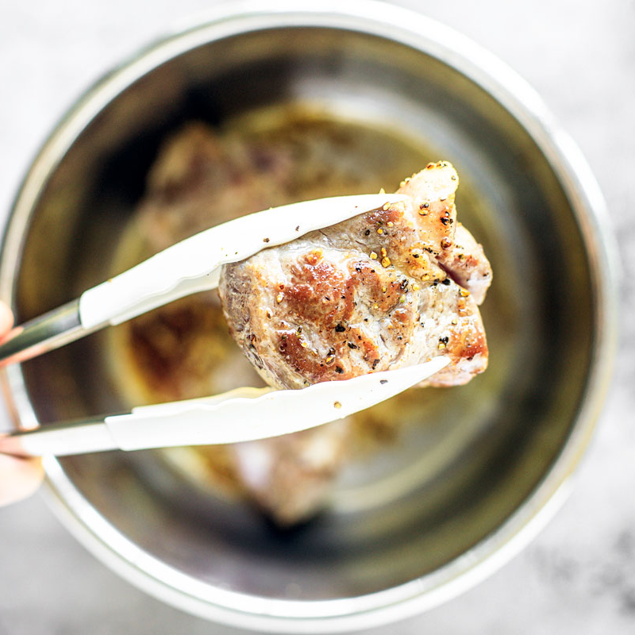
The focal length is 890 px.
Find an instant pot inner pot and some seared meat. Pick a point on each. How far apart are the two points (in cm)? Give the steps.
Instant pot inner pot: at (480, 409), depth ≈ 40.3 cm
Seared meat: at (367, 294), depth ≈ 24.5 cm
Gap across the image ≈ 7.8 cm
Depth gap = 40.3 - 24.5 = 15.8 cm
Straight-line distance = √(gap across the image² + depth gap²) = √(7.8² + 15.8²) = 17.6 cm
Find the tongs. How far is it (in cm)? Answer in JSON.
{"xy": [151, 294], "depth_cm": 24.8}
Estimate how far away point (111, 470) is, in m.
0.369
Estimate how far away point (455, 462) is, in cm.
40.0
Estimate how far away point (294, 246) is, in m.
0.244
